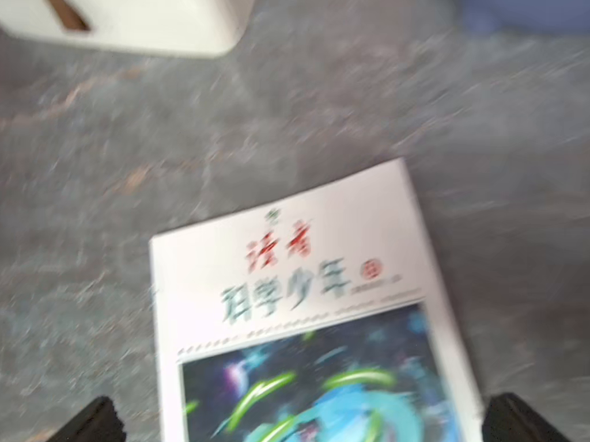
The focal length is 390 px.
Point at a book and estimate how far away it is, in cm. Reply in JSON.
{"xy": [323, 407], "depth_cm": 23.5}
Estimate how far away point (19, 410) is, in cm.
27.7
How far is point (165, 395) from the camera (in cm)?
25.5
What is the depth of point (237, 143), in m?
0.31
